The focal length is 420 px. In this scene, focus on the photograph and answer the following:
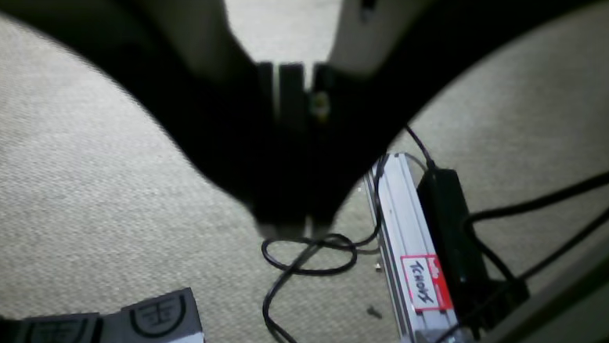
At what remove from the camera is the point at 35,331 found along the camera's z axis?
503mm

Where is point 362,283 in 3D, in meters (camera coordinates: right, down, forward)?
(0.084, 0.162, 0.614)

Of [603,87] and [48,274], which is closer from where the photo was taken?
[48,274]

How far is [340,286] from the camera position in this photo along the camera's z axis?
60.8 cm

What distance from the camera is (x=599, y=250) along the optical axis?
0.222 m

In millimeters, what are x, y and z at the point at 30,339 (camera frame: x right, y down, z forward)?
(-328, 200, 495)

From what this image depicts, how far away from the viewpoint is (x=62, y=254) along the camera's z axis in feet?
1.974

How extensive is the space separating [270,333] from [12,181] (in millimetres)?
492

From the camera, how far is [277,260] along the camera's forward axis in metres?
0.625

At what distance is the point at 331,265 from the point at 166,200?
0.938 ft

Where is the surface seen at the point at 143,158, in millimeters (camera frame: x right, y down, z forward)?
(-284, -23, 726)

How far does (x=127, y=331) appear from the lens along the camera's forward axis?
513 millimetres

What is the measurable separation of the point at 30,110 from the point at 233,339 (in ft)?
1.928

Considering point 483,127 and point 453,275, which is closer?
point 453,275

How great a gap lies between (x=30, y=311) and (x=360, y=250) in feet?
1.522

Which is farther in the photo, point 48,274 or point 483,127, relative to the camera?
point 483,127

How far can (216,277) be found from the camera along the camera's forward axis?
601 millimetres

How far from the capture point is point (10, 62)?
33.89 inches

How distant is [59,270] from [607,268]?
2.055ft

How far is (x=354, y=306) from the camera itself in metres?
0.591

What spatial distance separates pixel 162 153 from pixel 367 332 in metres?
0.452
